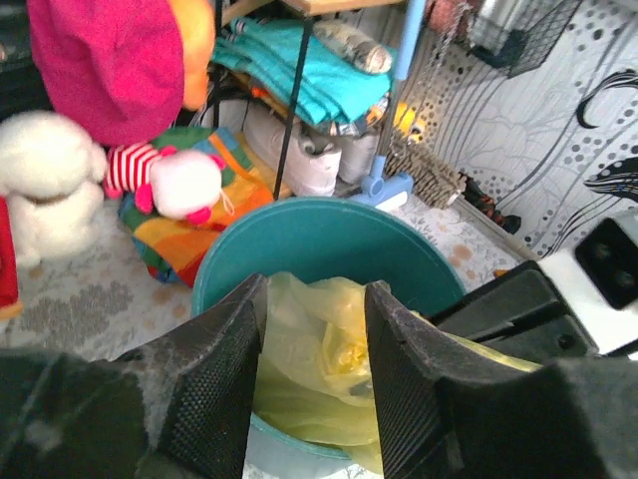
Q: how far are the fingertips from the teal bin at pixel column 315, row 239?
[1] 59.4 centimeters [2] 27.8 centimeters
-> 2
